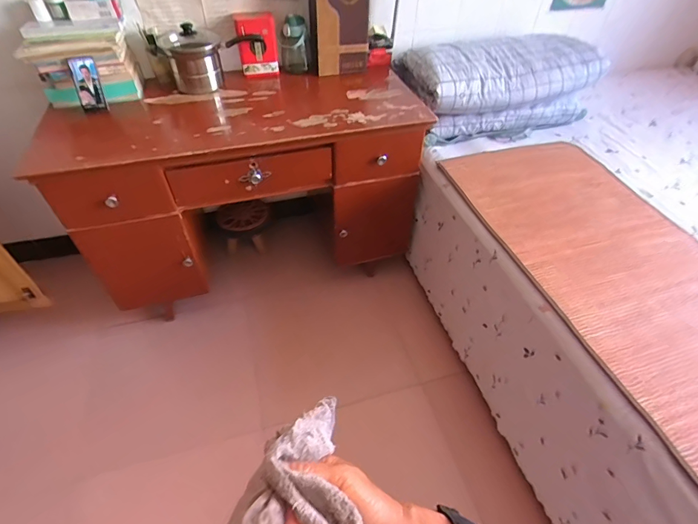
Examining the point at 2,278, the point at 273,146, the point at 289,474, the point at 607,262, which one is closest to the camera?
the point at 289,474

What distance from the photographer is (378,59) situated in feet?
4.974

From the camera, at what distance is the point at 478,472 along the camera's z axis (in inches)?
49.97

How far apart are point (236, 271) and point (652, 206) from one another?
5.384 ft

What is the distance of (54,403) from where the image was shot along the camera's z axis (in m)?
1.560

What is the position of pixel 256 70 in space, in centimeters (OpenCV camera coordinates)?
(-34.5, -71.0, 144.9)

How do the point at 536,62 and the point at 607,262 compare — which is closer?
the point at 607,262

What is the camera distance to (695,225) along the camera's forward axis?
1100mm

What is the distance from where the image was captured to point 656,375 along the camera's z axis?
2.719 ft

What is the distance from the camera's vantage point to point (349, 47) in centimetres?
141.6

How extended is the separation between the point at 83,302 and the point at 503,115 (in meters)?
1.934

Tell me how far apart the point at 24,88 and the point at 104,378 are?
1.271 m

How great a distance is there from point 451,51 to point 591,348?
112.6 cm

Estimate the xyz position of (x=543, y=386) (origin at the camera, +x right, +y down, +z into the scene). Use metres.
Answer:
(0.515, 0.331, 1.034)

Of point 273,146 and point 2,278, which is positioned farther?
point 2,278

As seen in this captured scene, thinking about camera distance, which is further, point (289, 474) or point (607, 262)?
point (607, 262)

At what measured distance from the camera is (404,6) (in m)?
1.461

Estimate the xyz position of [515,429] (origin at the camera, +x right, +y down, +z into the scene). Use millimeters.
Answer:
(508, 511, 1190)

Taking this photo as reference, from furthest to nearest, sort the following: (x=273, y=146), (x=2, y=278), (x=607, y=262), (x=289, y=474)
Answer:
(x=2, y=278)
(x=273, y=146)
(x=607, y=262)
(x=289, y=474)

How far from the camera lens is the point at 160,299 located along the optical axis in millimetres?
1502

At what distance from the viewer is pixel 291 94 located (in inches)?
59.77

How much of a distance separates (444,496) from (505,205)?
0.964m

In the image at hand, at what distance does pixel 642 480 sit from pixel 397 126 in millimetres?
1102
